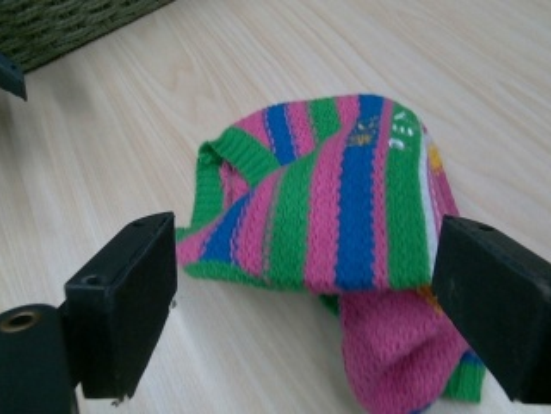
Tell me the distance from the viewpoint to the hat at (334, 207).
A: 16 cm
B: 8 cm
A
Is the surface at (204, 269) out past 9.1 cm from the camera?
A: Yes
B: No
A
What is the depth value of the surface at (334, 223)?
A: 117 cm
B: 16 cm
C: 31 cm
D: 60 cm
B
quick q: the surface at (321, 397) farther from cam than the surface at (295, 257)?
A: No
B: Yes
B
Camera distance of the surface at (295, 314)?
A: 20 cm
B: 13 cm
A
In this picture, how far from the camera is the surface at (293, 230)?
A: 24 cm
B: 16 cm
B
Please give distance of the surface at (295, 257) from the hat at (334, 207). No need to be exact.
3 cm
